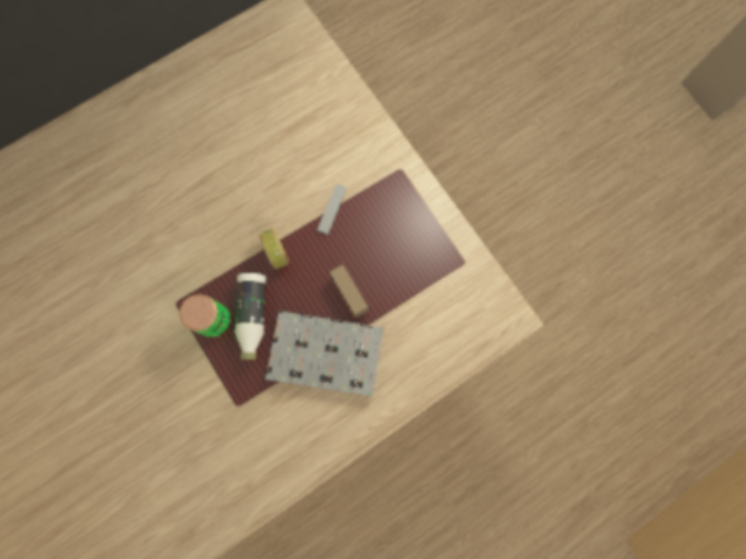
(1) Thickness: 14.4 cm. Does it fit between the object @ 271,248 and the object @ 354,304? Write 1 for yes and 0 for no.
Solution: 0
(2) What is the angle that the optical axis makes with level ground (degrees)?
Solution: 77
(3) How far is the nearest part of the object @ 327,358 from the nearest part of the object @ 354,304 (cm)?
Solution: 1.5
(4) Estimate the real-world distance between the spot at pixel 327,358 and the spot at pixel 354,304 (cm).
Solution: 13.0
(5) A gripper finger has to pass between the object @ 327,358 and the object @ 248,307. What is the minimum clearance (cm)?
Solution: 2.4
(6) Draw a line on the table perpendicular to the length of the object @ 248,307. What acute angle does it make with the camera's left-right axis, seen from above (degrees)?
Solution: 2
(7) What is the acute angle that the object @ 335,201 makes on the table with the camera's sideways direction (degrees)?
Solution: 69
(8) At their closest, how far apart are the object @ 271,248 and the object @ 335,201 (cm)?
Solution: 8.7
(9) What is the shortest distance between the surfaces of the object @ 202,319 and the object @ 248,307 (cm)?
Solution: 2.0
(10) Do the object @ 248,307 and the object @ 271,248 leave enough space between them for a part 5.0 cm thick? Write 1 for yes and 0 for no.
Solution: 0
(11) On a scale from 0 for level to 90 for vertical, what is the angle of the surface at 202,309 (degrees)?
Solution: 1
